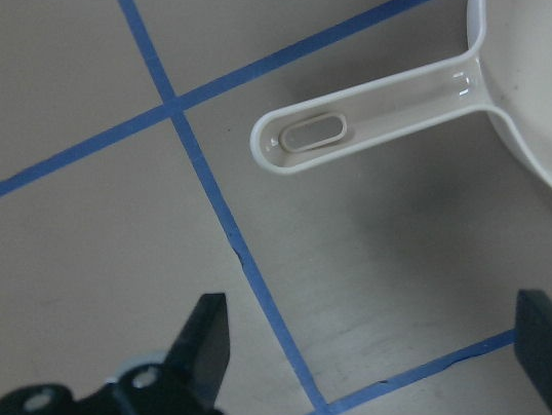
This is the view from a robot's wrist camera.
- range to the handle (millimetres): 245
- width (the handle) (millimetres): 30
